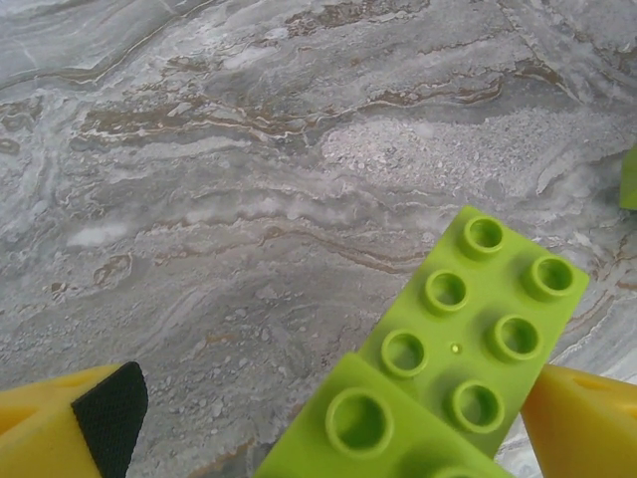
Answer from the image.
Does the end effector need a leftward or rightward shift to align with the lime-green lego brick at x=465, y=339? right
